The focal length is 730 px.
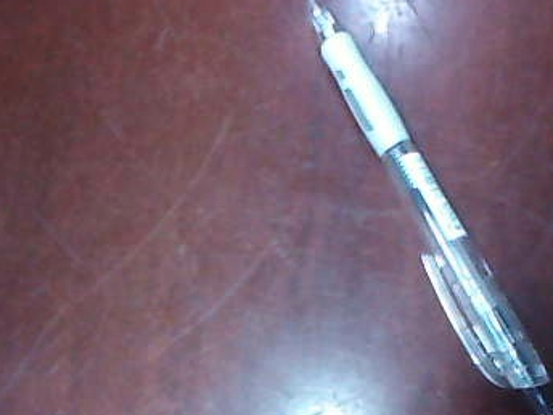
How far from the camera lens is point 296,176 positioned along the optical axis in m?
0.221

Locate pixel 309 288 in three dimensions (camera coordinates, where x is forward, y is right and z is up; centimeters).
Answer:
(21.0, 0.9, -2.3)

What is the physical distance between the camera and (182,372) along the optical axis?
0.692 ft

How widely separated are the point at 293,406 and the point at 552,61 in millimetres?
125

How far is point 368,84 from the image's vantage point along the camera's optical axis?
8.64 inches

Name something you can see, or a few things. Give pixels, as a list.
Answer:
- clear pen (433,206)

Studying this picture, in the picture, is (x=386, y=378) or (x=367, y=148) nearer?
(x=386, y=378)

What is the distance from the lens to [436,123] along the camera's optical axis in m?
0.215

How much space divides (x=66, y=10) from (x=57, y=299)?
3.85 inches

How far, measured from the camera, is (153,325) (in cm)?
21.7

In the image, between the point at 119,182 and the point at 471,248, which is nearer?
the point at 471,248

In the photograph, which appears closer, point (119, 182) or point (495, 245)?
point (495, 245)

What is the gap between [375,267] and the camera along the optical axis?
0.207 m

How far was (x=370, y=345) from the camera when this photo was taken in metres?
0.200

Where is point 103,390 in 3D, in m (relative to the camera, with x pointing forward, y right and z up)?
(0.215, -0.050, -0.053)

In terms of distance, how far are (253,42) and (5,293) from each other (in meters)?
0.109

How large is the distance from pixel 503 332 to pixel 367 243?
46 mm

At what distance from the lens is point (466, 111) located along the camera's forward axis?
21.4cm
